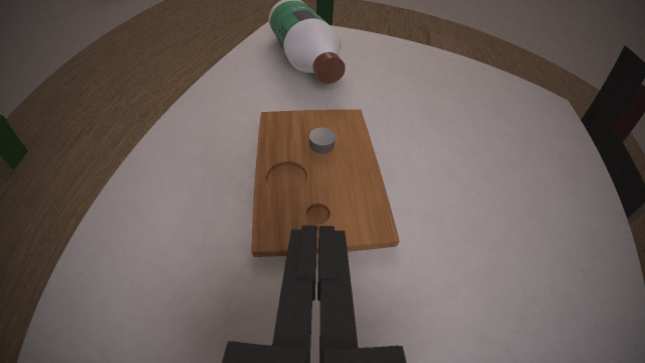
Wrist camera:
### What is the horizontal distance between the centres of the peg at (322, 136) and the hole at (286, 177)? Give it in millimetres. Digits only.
43

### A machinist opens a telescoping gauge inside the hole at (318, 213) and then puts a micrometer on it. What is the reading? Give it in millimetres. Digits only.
16

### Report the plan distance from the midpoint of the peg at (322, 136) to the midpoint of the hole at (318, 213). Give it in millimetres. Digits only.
65

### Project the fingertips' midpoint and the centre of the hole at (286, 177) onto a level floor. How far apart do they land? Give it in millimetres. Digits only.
76

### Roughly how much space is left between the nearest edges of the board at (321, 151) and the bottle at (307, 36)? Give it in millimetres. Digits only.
33

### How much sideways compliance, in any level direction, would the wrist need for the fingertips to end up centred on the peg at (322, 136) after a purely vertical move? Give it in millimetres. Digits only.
108

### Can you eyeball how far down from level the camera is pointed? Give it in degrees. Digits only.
52

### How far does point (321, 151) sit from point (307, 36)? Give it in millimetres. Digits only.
135

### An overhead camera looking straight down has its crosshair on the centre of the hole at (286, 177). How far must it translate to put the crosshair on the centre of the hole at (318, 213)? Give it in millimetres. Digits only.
38

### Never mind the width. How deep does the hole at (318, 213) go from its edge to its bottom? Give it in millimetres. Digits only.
5

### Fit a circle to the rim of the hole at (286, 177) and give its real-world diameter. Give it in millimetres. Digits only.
31

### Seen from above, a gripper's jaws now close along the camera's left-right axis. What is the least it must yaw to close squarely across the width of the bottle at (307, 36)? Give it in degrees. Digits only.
22

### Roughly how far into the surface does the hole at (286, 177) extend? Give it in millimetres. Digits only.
4

